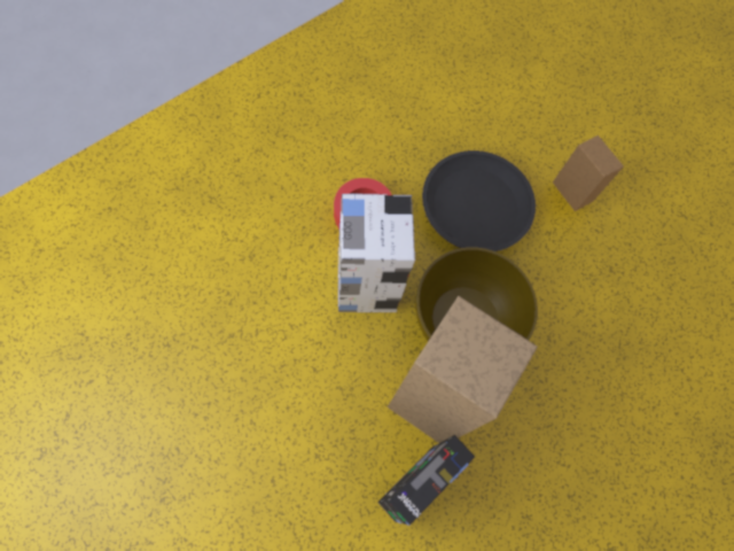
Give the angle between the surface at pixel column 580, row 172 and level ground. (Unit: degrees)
Roughly 90°.
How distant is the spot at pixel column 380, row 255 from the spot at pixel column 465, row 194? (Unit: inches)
Roughly 7.0 inches.
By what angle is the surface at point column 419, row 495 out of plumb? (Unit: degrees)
Roughly 90°.
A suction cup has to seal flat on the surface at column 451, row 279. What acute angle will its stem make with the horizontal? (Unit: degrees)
Roughly 40°.
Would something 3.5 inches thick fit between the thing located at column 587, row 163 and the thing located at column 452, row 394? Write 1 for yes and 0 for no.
1
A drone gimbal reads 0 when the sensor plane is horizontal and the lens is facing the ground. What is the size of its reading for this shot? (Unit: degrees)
Roughly 22°.
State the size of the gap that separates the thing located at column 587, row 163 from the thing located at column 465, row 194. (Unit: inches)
Roughly 1.1 inches.
